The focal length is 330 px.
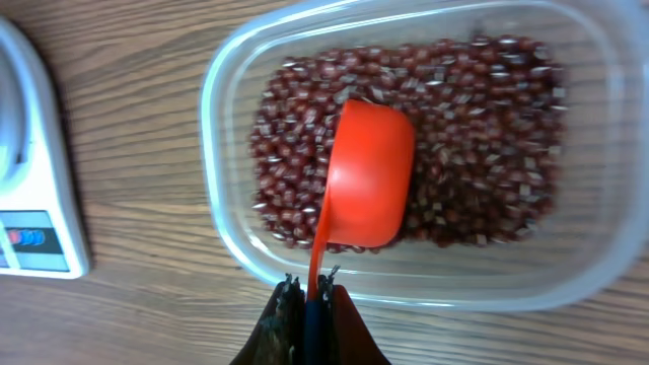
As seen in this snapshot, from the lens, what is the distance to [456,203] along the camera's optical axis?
0.505 ft

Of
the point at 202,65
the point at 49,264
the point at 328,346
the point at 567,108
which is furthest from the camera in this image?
the point at 49,264

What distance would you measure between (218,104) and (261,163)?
0.117 feet

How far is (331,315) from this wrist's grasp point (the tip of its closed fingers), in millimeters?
22

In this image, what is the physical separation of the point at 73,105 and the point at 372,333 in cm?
28.1

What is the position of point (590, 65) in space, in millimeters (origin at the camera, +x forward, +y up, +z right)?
(156, 55, 129)

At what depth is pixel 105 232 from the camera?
10.58 inches

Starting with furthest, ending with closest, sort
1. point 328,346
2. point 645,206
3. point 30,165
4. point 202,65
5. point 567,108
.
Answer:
point 30,165
point 202,65
point 567,108
point 645,206
point 328,346

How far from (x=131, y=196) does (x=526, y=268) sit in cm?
27.4

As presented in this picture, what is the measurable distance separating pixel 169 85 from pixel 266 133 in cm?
11.3

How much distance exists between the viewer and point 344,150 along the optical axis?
0.122 metres

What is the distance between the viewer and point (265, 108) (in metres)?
0.156

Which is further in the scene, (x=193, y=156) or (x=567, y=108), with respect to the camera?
(x=193, y=156)

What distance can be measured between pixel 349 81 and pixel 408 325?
0.500 ft

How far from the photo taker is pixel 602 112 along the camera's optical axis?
0.516 ft

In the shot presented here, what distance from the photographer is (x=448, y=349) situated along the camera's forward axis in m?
0.200

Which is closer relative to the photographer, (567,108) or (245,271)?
(567,108)

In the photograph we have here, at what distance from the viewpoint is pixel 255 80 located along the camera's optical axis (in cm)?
14.6

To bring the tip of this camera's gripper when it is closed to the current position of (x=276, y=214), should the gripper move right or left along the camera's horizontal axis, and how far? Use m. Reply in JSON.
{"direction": "left", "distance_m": 0.023}

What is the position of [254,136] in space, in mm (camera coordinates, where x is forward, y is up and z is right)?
(158, 21, -33)

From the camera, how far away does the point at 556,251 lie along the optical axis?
0.173 m

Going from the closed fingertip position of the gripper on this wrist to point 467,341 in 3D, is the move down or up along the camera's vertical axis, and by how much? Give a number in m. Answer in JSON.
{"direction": "down", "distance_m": 0.061}

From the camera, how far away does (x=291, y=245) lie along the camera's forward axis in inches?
6.62

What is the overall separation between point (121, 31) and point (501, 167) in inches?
10.22

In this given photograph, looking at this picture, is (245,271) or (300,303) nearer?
(300,303)

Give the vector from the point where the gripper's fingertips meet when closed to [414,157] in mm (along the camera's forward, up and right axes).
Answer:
(60, 46, 44)

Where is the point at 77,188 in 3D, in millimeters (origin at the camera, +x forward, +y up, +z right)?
(270, -6, -202)
